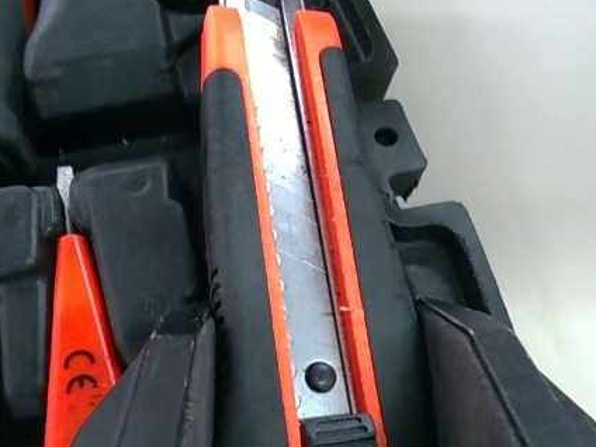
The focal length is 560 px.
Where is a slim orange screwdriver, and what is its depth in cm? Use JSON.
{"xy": [83, 371], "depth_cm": 10.3}
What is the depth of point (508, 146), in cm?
15.0
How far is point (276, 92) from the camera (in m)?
0.112
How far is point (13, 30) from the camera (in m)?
0.136
